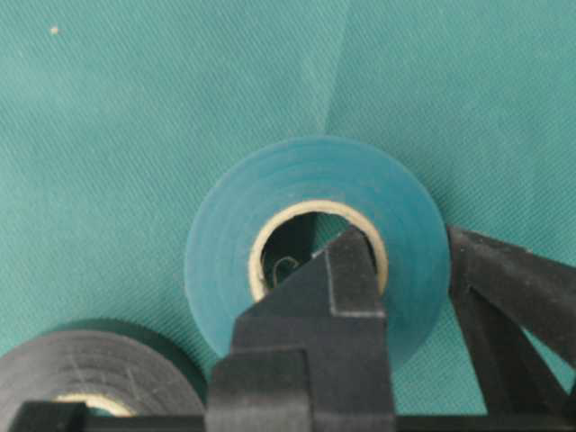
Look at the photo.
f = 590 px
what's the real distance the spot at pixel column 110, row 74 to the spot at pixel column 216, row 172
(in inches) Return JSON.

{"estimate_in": 1.7}

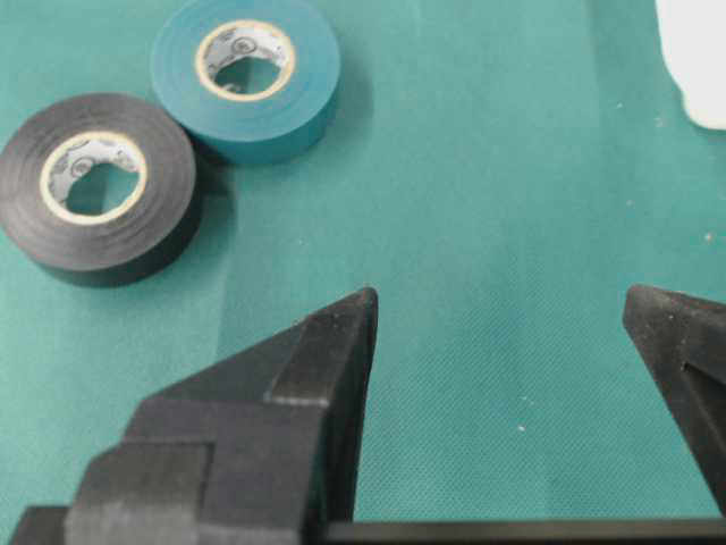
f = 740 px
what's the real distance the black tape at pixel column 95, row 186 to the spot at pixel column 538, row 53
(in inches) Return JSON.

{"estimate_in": 7.2}

